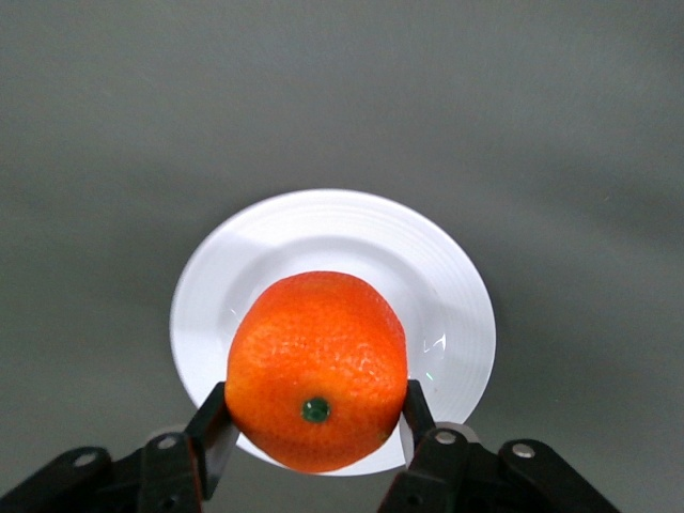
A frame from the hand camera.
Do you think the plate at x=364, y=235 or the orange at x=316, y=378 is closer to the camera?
The orange
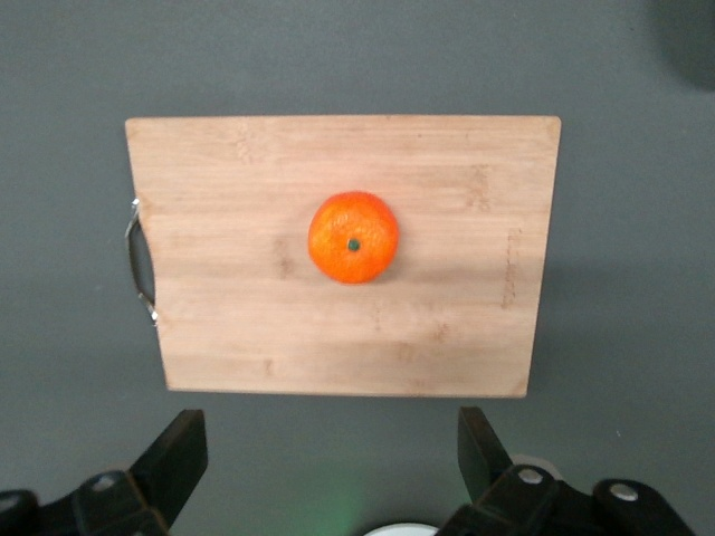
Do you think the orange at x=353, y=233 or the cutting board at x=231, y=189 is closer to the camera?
The orange
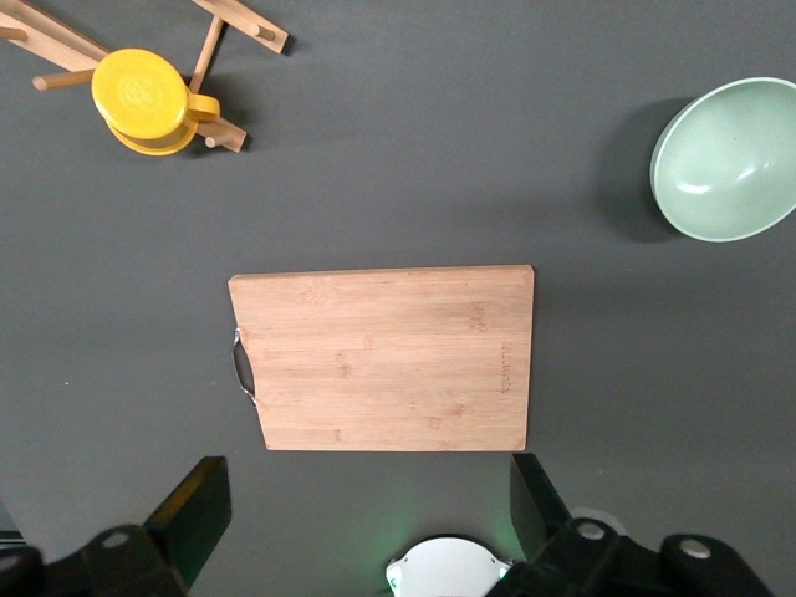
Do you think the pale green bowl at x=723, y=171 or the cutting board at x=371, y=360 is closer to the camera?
The pale green bowl
